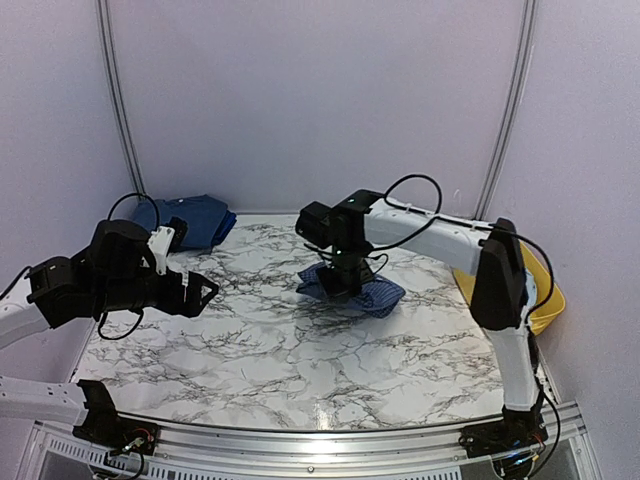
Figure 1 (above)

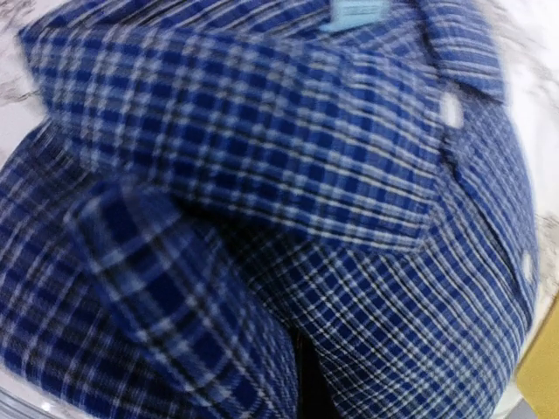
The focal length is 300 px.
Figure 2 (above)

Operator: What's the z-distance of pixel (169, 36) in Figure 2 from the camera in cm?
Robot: 6.3
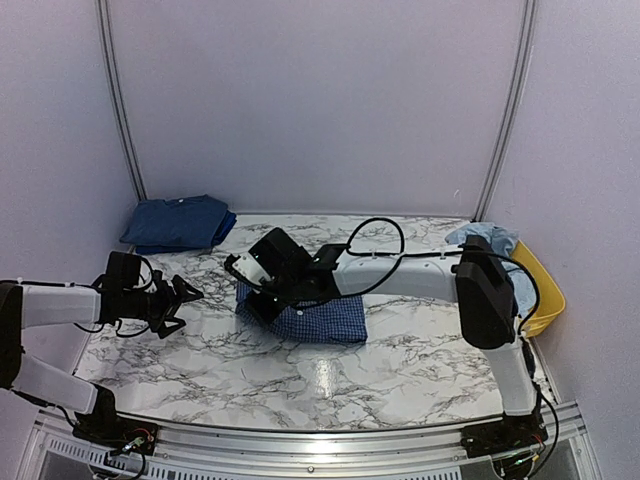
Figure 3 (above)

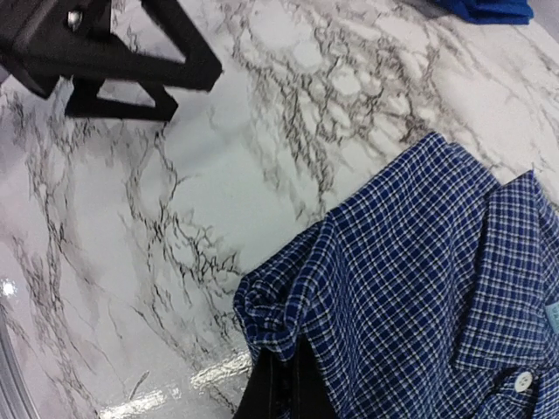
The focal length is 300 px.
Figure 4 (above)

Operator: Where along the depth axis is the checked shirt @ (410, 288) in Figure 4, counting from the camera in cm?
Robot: 16.3
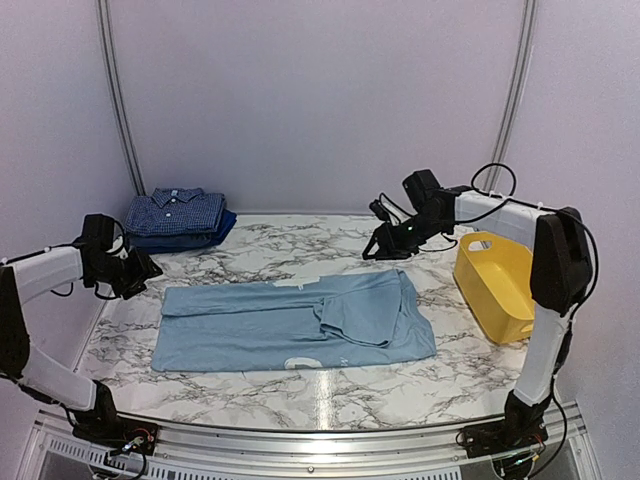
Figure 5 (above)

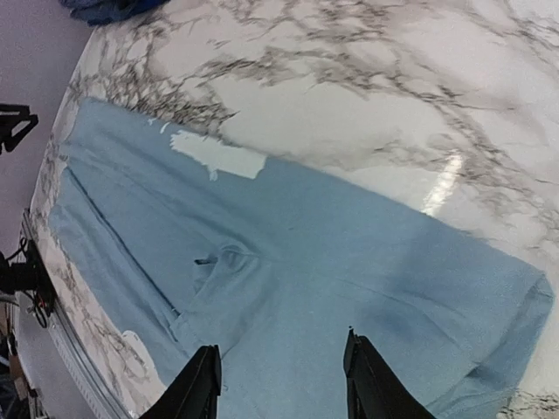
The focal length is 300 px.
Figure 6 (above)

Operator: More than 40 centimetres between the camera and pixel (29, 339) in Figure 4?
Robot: no
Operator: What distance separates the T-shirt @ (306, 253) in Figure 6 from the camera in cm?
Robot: 21.4
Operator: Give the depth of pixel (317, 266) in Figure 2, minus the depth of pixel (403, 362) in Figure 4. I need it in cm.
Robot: -6.5
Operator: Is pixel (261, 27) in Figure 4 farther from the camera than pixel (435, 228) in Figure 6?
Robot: yes
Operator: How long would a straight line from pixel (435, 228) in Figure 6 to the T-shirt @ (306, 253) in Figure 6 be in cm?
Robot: 9.2
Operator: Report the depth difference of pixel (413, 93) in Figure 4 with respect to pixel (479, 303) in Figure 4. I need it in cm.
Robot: 6.2
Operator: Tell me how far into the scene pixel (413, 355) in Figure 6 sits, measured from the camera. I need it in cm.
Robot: 16.8
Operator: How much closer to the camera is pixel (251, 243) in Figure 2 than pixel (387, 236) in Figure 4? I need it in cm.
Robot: 9.4
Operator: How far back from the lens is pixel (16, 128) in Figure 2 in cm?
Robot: 13.8
